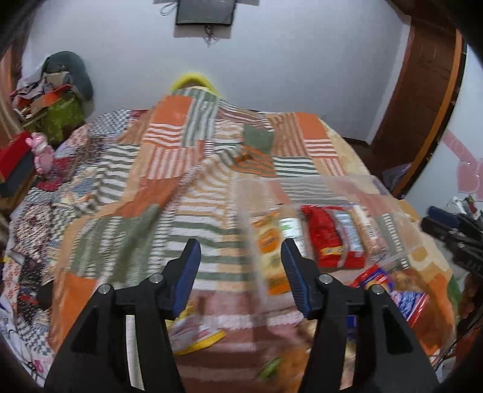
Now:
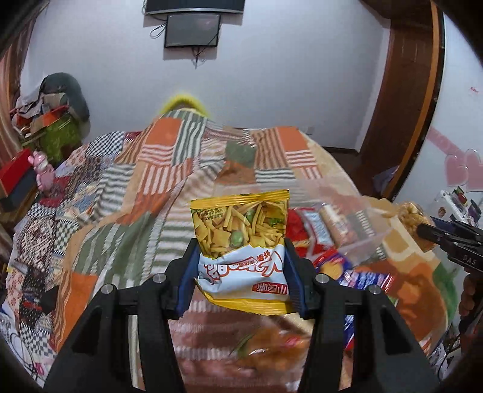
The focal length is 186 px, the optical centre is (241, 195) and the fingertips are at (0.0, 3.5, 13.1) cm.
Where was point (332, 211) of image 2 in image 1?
[362, 213]
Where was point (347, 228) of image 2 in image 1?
[377, 234]
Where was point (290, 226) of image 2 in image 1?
[320, 229]
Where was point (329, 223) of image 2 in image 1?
[359, 226]
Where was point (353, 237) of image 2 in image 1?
[383, 244]
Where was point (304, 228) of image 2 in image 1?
[337, 233]
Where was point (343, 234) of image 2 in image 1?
[374, 240]
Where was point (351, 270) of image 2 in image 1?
[396, 291]
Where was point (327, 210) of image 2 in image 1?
[357, 211]
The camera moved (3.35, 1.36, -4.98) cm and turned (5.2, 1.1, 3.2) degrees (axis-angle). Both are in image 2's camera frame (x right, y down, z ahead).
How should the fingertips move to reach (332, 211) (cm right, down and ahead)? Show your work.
In image 1: (362, 213)
Lens distortion: too large to triangulate
Depth by eye ≈ 32.5 cm
Right of the camera ≈ 17.3 cm
Down from the camera ≈ 3.0 cm
From the fingertips = (right, down, depth) - fingertips = (17.3, 3.0, 32.5) - (0.0, 3.5, 13.1) = (17.3, -0.5, 19.4) cm
Between the fingers? no
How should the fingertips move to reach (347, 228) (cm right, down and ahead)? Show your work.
In image 1: (377, 234)
Lens distortion: too large to triangulate
Depth by eye ≈ 28.7 cm
Right of the camera ≈ 18.6 cm
Down from the camera ≈ 5.9 cm
From the fingertips = (right, down, depth) - fingertips = (18.6, 5.9, 28.7) - (0.0, 3.5, 13.1) = (18.6, 2.4, 15.6) cm
Between the fingers? no
